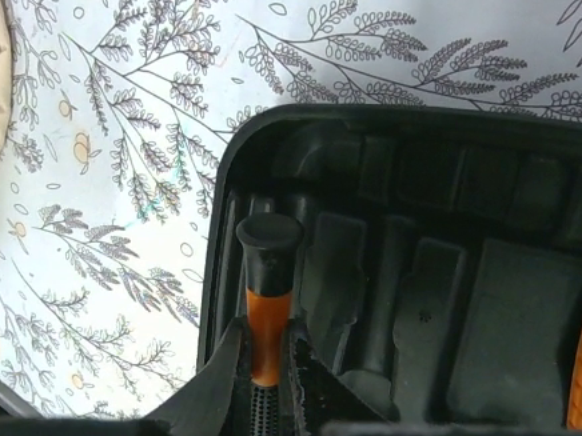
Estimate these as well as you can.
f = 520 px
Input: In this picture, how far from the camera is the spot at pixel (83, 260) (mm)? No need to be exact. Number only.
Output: 251
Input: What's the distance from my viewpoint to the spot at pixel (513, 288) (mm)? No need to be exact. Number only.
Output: 135
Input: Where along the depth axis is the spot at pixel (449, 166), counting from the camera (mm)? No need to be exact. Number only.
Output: 145
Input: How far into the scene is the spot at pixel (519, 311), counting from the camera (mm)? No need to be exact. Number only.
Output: 135
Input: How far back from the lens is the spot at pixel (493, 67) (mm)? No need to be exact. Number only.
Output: 143
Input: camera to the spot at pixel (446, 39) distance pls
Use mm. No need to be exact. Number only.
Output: 147
